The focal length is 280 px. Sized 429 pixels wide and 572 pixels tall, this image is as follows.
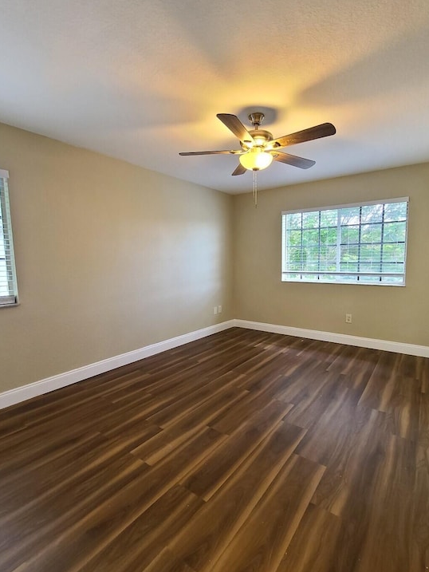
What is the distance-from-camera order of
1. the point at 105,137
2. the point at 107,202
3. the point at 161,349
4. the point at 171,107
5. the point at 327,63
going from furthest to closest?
the point at 161,349 > the point at 107,202 > the point at 105,137 > the point at 171,107 > the point at 327,63

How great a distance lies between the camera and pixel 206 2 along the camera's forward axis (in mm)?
1321

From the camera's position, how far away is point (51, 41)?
5.19 ft

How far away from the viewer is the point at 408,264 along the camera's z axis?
3.56 m

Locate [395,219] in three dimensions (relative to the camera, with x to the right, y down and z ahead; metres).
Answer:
(2.41, -0.87, 3.64)

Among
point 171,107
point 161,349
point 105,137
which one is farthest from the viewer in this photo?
point 161,349

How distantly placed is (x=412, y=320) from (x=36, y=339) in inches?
172

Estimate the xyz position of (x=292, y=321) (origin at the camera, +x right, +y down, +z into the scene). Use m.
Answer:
(1.30, 0.58, 4.64)

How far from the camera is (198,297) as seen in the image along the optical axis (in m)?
4.62

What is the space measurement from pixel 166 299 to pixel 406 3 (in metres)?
3.56

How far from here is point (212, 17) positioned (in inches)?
54.8

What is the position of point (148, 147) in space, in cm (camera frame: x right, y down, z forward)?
(-68, -145, 302)

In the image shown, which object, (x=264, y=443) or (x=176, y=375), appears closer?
(x=264, y=443)

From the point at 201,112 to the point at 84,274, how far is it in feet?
6.67

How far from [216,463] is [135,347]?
220cm

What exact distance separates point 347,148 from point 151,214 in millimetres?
2459

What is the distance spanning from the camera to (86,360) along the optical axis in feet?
10.6

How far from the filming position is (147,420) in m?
2.32

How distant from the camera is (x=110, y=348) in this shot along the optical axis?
345 centimetres

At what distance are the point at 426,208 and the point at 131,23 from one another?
12.0 ft

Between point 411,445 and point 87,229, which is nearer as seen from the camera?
point 411,445

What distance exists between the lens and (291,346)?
407 centimetres
